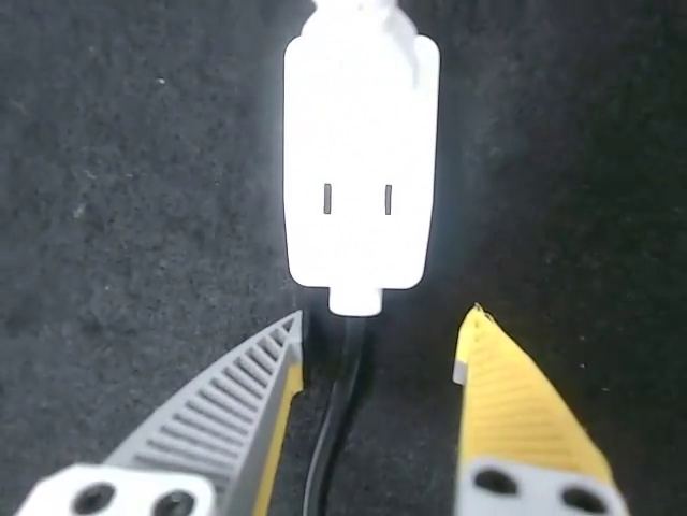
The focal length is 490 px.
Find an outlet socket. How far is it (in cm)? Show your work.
Pixel: (359, 161)
Edges: (283, 158), (435, 158)
Span in pixels = 435 - 283 = 152 px
True span ≈ 2.8 cm
Depth = focal length · true span / span in pixels = 490 · 2.8 / 152 = 9.0 cm
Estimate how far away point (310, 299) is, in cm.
11.8
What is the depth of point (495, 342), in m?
0.108
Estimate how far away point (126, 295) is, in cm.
12.2
